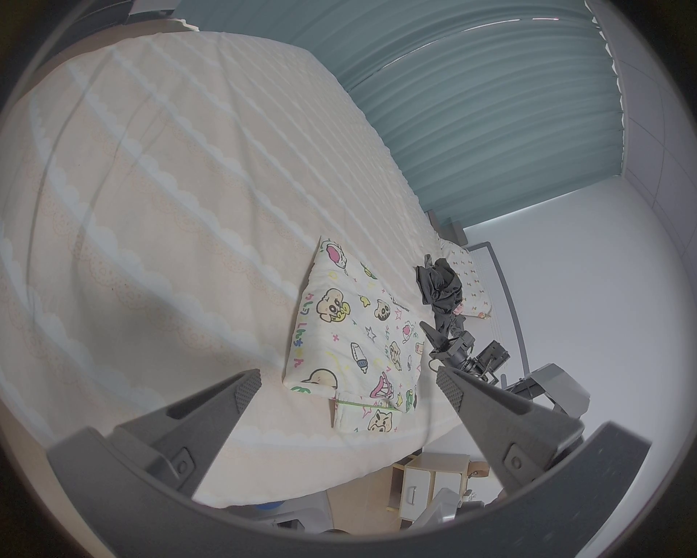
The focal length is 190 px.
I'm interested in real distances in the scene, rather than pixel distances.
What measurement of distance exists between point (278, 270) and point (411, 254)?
0.555 m

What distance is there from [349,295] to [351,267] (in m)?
0.052

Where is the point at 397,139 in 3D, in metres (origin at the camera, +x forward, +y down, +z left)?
(1.192, -1.055, -0.380)

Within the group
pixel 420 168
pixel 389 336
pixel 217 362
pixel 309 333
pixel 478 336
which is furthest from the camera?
pixel 420 168

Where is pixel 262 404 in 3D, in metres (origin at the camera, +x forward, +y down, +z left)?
(0.143, 0.114, 0.076)

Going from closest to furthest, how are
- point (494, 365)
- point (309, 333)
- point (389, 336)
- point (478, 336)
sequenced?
point (309, 333), point (389, 336), point (494, 365), point (478, 336)

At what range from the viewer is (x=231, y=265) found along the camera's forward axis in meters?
0.160

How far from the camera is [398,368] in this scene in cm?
28.3

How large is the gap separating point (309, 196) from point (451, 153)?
5.049 ft

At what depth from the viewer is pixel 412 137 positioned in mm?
1158

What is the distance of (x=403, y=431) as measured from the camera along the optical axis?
311mm

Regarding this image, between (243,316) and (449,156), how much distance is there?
1.731 metres

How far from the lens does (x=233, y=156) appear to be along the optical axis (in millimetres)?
185

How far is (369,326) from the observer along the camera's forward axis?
0.822 feet

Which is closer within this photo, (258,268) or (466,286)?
(258,268)

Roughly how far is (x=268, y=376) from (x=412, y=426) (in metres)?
0.385

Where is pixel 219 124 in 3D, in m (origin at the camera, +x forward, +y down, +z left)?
(0.172, -0.204, 0.168)

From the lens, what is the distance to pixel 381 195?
1.954 ft

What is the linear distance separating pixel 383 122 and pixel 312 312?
1.506 meters

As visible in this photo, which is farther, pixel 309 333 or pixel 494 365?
pixel 494 365

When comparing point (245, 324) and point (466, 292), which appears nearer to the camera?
point (245, 324)

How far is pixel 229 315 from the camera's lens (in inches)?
5.79

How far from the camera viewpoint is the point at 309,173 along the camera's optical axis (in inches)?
11.99
